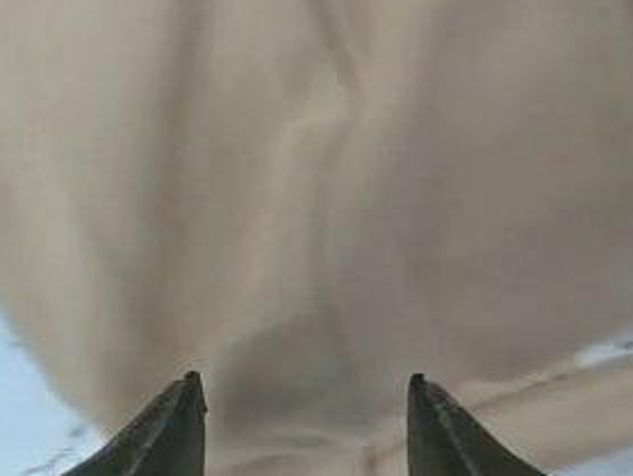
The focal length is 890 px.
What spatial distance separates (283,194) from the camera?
0.562 feet

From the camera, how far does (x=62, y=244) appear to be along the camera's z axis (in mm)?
176

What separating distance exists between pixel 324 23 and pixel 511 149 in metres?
0.04

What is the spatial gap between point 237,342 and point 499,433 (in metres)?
0.07

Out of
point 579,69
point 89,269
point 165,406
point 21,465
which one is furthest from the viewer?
point 21,465

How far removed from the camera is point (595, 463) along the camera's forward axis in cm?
21.5

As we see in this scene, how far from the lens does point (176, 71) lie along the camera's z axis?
160mm

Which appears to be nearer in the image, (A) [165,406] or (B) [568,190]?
(A) [165,406]

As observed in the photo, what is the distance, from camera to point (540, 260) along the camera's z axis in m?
0.17

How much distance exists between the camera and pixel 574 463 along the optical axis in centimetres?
21.3

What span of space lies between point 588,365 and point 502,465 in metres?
0.10

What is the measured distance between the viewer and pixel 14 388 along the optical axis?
20.1cm

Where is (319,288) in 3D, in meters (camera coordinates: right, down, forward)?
(0.001, 0.010, 0.176)

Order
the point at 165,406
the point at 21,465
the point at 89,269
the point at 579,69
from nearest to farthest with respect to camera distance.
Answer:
the point at 165,406, the point at 579,69, the point at 89,269, the point at 21,465

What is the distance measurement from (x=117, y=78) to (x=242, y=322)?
0.06 m

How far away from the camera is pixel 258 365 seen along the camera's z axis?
0.19 metres

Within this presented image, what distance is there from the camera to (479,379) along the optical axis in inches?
7.47

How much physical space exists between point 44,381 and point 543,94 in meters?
0.12

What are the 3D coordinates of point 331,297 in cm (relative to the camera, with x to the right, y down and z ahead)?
(0.3, 1.2, 17.6)

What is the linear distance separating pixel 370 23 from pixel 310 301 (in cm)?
5.5

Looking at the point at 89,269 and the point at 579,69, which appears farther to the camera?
the point at 89,269

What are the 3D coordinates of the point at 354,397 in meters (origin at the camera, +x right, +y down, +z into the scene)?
(0.008, 0.034, 0.191)
